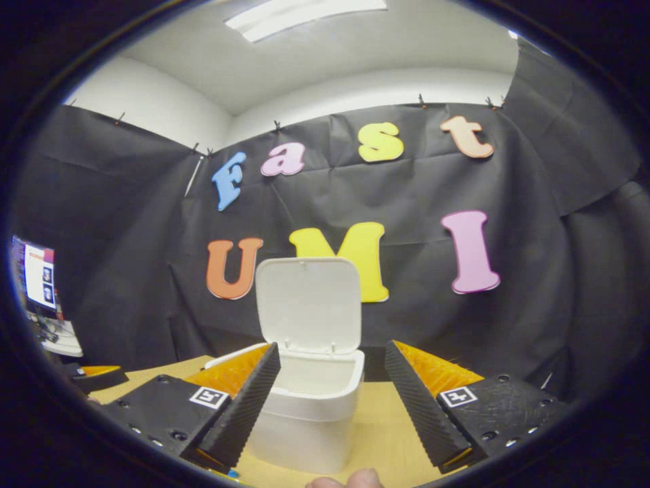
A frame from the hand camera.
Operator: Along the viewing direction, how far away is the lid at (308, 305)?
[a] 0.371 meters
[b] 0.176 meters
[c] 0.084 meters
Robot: [a] 0.371 meters
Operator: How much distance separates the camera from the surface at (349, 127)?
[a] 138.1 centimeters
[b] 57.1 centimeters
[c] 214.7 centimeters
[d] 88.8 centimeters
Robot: [d] 88.8 centimeters
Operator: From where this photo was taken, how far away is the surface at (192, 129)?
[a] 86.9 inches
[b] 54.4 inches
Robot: [b] 54.4 inches
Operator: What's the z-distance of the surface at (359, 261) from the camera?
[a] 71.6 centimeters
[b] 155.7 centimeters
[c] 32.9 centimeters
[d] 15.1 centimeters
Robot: [a] 71.6 centimeters
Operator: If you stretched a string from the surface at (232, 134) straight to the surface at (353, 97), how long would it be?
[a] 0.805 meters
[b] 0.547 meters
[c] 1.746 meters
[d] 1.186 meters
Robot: [d] 1.186 meters
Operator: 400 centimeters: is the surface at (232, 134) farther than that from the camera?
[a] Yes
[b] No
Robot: [b] No
